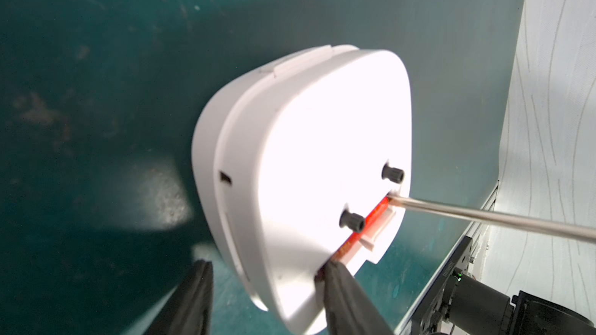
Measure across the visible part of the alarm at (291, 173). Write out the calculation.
Physical span ≈ 8.1 cm
Opposite edges: (233, 267), (369, 49)
Span in the image = √((369 - 233)² + (267 - 49)²) = 257 px
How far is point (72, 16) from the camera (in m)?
0.064
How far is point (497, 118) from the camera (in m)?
0.417
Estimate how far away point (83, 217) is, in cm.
7.2
